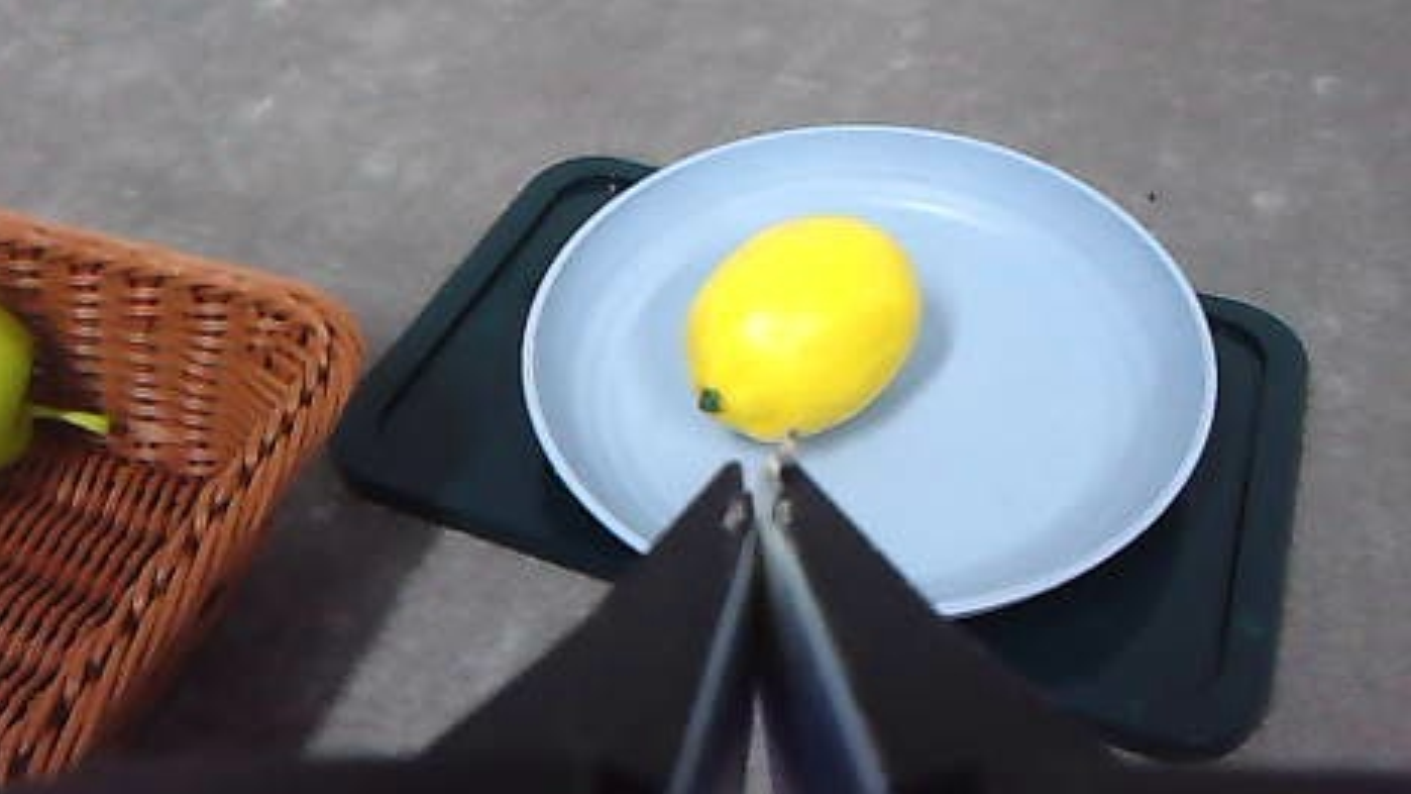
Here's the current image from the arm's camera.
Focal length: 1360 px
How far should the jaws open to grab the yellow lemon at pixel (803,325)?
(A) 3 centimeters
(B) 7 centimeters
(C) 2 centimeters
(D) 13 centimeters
B
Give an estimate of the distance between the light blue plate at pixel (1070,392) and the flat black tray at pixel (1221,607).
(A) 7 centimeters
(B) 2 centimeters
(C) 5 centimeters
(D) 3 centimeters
A
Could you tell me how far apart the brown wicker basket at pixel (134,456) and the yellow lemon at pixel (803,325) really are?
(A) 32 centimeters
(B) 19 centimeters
B
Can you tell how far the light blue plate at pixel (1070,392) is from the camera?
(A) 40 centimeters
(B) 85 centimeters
A
